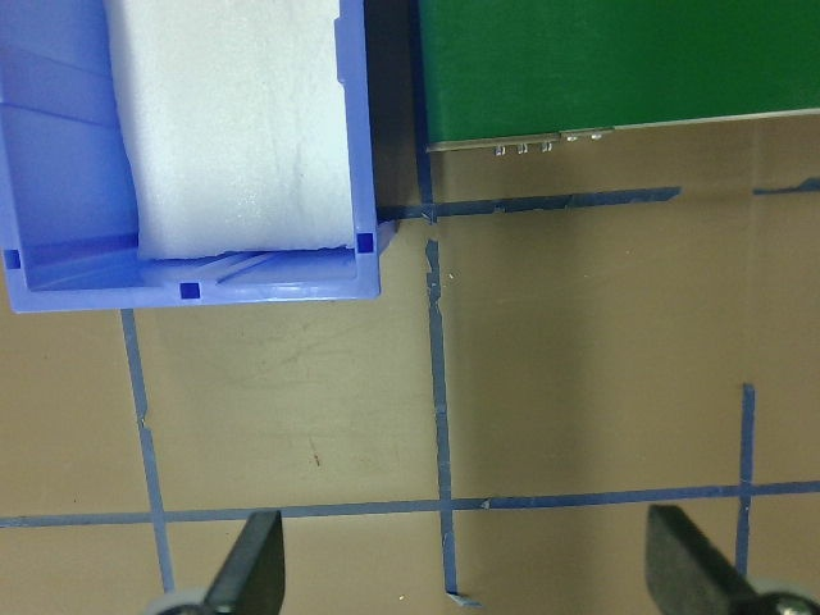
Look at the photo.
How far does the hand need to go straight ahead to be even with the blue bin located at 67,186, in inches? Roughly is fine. 8 in
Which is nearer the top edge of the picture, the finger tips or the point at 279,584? The finger tips
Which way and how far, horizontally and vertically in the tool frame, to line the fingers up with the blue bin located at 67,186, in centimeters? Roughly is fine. Left by 22 cm, up by 11 cm
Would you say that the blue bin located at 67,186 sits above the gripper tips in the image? Yes
